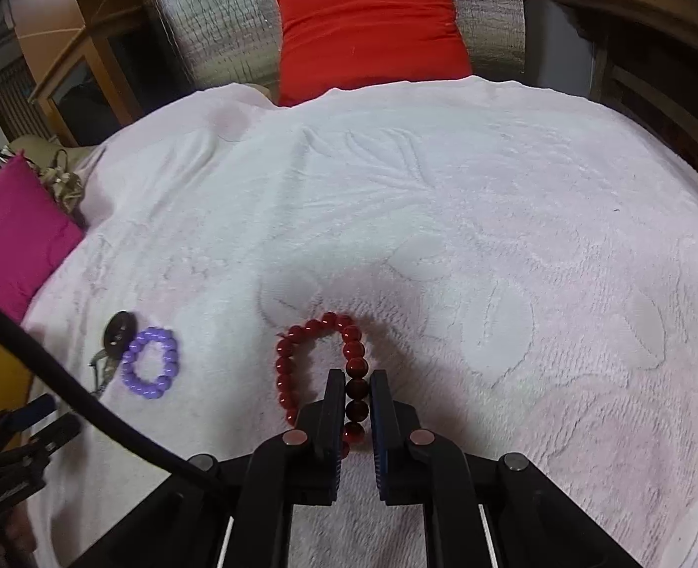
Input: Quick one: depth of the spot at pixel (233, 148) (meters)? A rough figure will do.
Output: 0.38 meters or so.
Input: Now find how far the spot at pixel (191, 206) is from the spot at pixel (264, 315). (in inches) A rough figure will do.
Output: About 8 inches apart.
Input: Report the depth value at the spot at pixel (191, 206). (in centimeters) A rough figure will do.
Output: The spot at pixel (191, 206) sits about 29 centimeters away.
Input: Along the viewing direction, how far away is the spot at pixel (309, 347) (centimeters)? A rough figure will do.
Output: Close to 15 centimeters.
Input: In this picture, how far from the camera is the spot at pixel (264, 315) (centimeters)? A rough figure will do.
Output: About 17 centimeters from the camera.
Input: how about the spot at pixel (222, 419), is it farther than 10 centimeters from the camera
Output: yes
